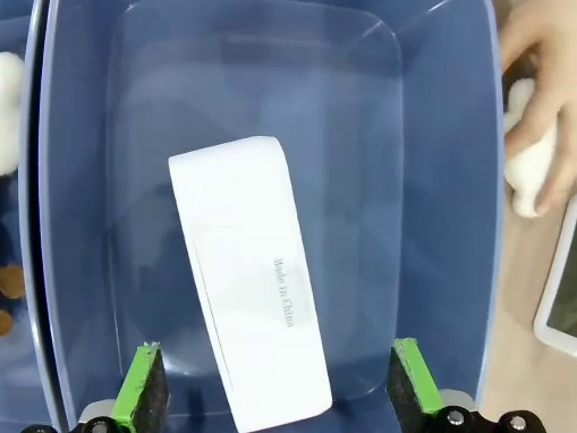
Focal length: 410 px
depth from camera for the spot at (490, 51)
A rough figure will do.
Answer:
17 centimeters or so.
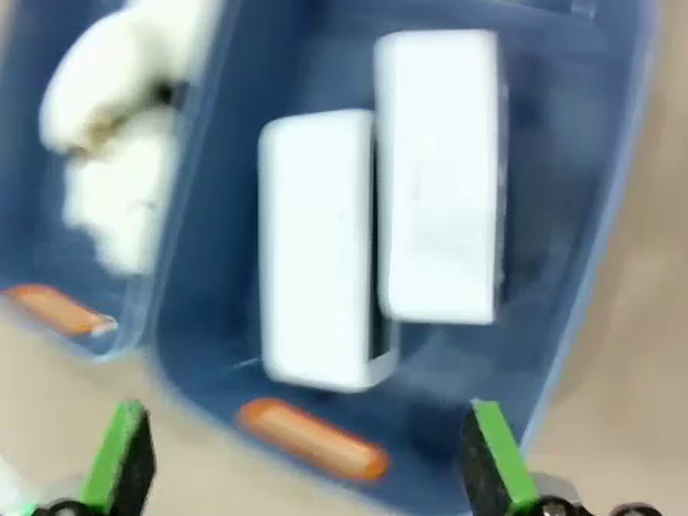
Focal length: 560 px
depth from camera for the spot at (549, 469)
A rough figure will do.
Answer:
30 centimeters or so.
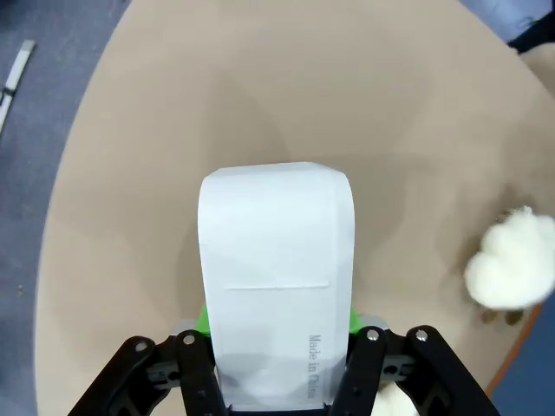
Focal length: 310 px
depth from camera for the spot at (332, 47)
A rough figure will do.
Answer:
16 centimeters or so.
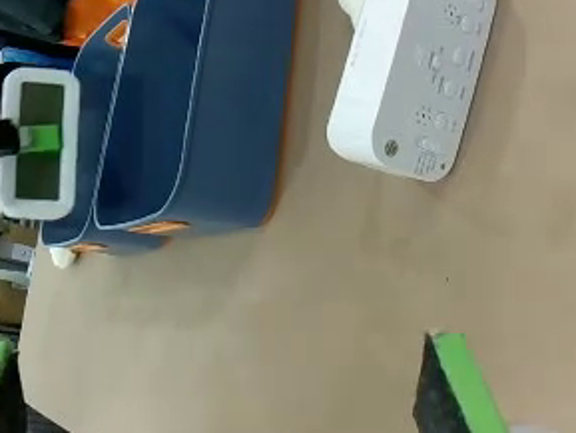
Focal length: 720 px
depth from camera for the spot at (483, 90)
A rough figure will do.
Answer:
43 centimeters or so.
